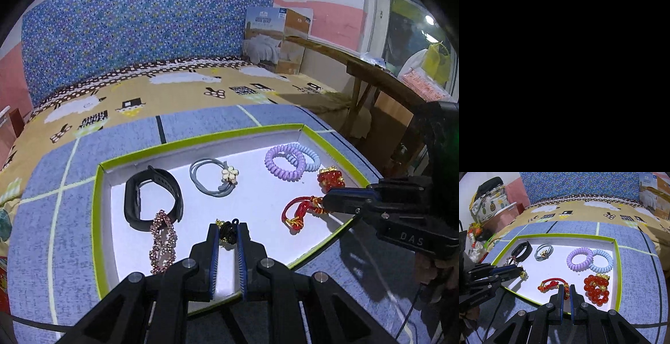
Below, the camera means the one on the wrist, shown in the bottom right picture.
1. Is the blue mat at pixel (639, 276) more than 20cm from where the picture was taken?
No
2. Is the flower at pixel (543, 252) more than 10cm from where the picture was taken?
Yes
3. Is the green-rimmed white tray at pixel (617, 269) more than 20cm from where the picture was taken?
No
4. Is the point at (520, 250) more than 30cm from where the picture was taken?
No
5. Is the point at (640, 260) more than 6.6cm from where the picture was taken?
Yes
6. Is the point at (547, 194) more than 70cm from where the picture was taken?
Yes
